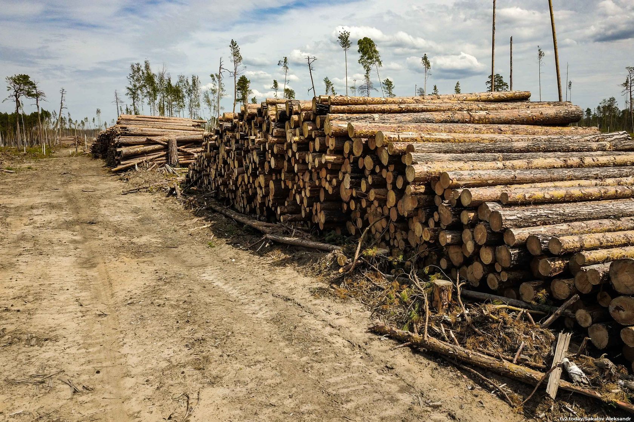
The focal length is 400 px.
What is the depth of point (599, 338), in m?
4.344
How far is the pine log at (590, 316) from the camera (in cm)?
452.3
